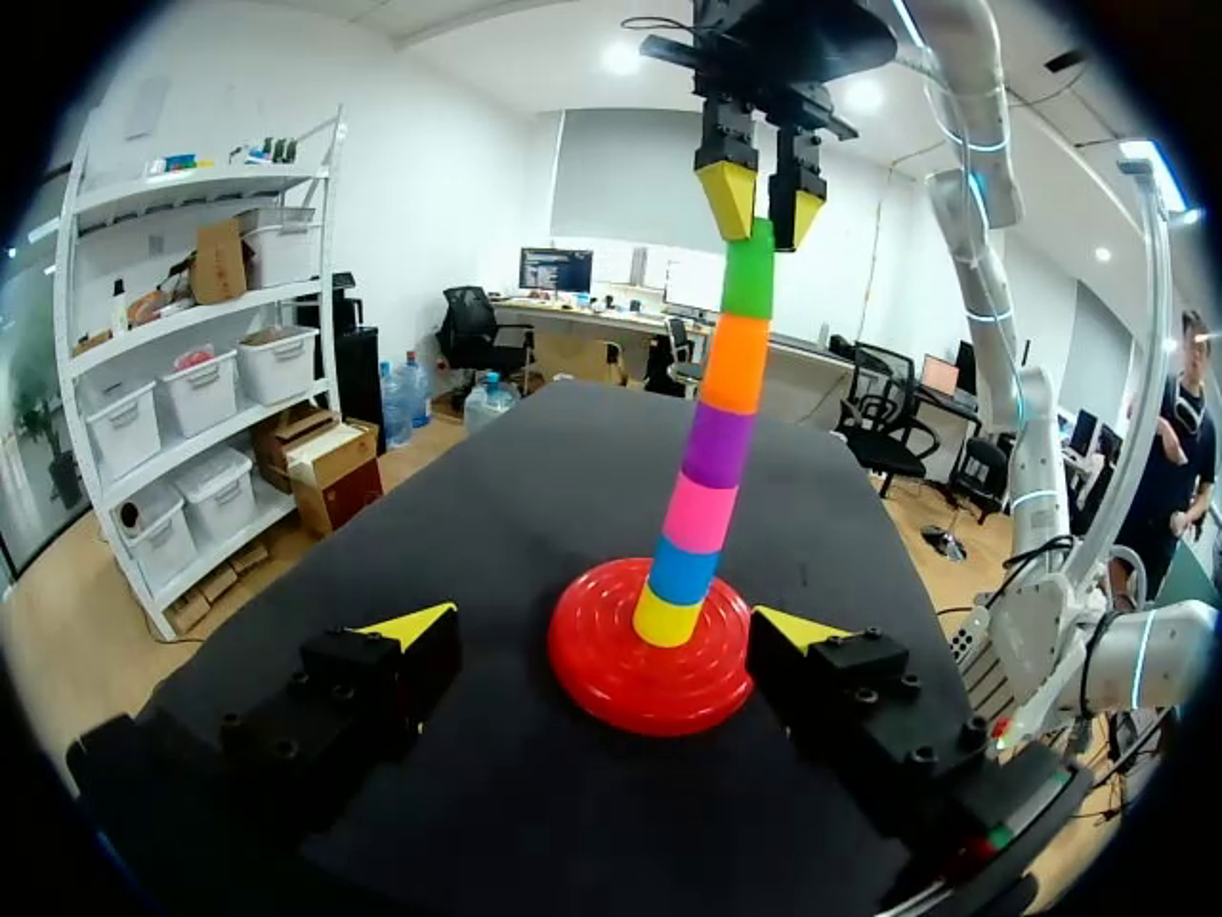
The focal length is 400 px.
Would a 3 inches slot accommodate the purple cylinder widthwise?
Yes

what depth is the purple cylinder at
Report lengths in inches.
9

